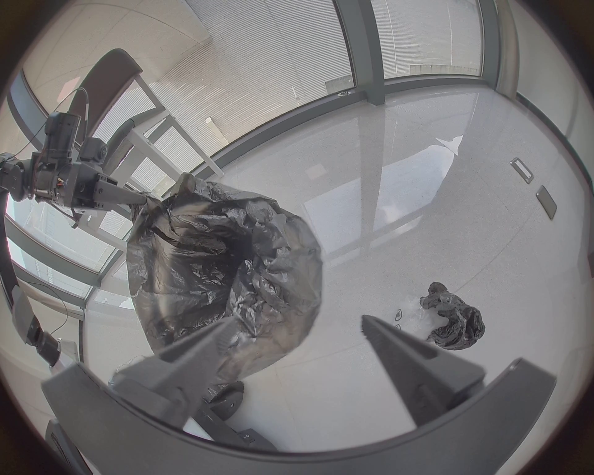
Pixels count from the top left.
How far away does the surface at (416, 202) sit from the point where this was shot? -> The surface at (416, 202) sits about 35.9cm away.
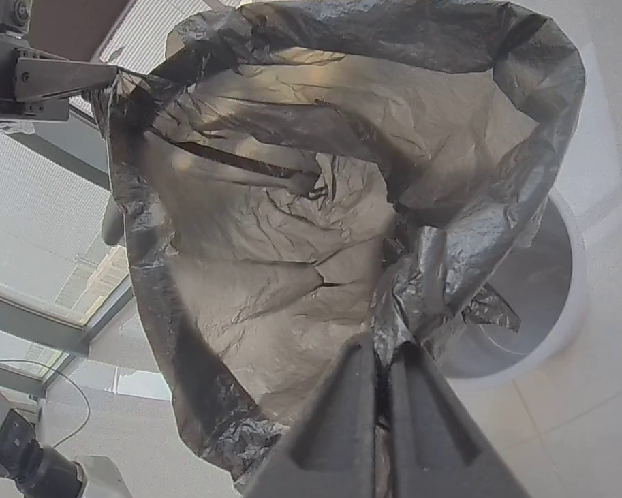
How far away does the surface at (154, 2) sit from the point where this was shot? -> The surface at (154, 2) sits about 70.6cm away.
